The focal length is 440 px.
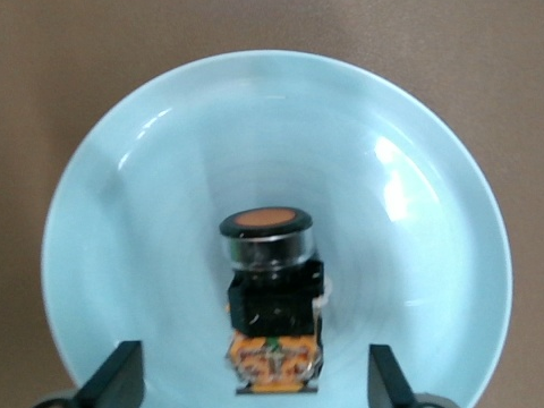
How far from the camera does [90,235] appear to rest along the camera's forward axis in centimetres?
18.7

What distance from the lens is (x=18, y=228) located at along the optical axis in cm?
20.1

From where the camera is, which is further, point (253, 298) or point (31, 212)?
point (31, 212)

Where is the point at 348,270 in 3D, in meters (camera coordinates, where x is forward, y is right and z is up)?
(0.183, 0.032, -0.028)

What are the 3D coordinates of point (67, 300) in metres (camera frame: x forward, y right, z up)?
(0.189, -0.087, -0.041)

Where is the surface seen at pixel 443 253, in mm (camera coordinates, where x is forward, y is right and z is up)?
(174, 69, -20)

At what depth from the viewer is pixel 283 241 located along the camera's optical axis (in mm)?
154

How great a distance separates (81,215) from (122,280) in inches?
1.31

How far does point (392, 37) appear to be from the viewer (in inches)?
6.57

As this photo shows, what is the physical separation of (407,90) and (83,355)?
0.18 meters

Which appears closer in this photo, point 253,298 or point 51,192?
point 253,298

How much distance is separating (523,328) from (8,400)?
0.799 ft

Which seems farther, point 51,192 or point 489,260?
point 51,192

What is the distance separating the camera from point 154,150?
18.0 cm

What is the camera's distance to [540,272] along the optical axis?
0.581 feet

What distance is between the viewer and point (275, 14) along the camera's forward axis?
6.71 inches

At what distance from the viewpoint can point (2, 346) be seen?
214mm

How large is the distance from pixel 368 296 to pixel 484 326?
1.83 inches

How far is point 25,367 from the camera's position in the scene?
215mm

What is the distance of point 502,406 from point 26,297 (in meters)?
0.22

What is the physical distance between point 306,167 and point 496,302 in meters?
0.09
